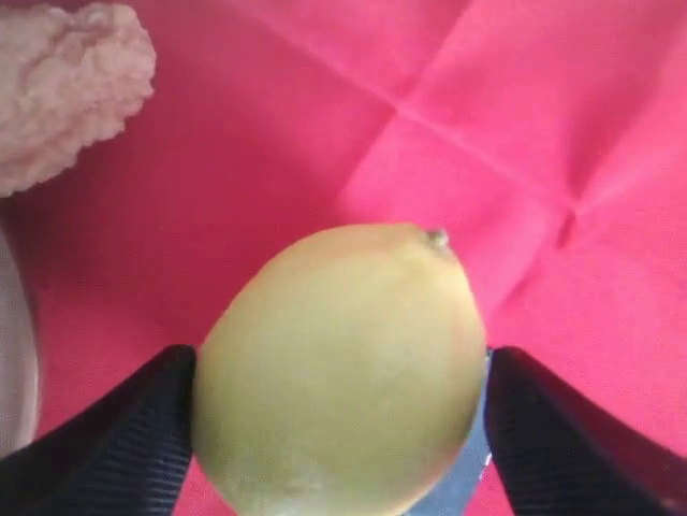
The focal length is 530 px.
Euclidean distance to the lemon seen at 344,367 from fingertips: 2.6 centimetres
